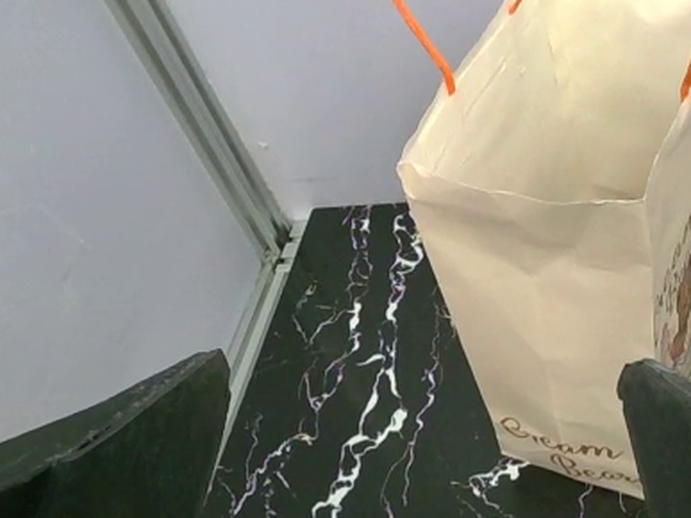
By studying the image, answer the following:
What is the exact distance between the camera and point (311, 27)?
0.573m

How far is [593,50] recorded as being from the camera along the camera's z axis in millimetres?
440

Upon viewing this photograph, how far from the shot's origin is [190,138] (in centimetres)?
64.3

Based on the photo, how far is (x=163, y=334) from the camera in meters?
0.601

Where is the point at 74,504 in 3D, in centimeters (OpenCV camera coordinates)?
(-3.4, 3.1, 9.1)

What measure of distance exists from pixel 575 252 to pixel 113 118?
40.1cm

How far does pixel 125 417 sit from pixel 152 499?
0.016 meters

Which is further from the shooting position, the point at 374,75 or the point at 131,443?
the point at 374,75

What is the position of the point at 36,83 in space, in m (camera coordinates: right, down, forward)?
(-0.204, -0.117, 0.495)

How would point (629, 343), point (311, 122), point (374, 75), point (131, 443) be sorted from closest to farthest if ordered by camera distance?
1. point (131, 443)
2. point (629, 343)
3. point (374, 75)
4. point (311, 122)

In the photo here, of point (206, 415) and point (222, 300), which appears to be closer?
point (206, 415)

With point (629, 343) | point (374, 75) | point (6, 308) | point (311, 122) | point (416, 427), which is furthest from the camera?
point (311, 122)

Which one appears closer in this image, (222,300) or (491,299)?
(491,299)

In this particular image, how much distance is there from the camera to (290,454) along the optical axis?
1.779 ft

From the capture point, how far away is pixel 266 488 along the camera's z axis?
528 millimetres

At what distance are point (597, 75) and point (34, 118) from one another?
0.376 meters

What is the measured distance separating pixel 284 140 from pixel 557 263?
16.79 inches

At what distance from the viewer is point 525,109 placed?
422 mm

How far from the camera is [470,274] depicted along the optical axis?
1.086 feet

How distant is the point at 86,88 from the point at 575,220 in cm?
40.1

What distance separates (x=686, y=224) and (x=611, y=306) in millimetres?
68

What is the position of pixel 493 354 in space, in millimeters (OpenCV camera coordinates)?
(82, 53, 377)

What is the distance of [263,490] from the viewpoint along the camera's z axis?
0.528m
